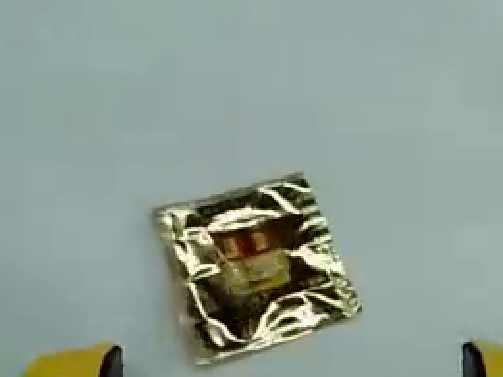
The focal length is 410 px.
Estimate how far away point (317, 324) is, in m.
0.14
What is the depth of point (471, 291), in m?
0.15
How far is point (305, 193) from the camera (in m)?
0.17
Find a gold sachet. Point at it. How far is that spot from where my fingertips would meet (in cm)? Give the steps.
Where the fingertips would meet: pixel (273, 332), depth ≈ 12.4 cm
Gold sachet: pixel (261, 270), depth ≈ 14.5 cm
Forward = object depth − fingertip depth = 14.5 − 12.4 = 2.1 cm
Right of the fingertips ≈ -0.5 cm
Down from the fingertips ≈ -1.6 cm
Total distance = √(forward² + right² + down²) = √(2.1² + (-0.5)² + (-1.6)²) = 2.7 cm
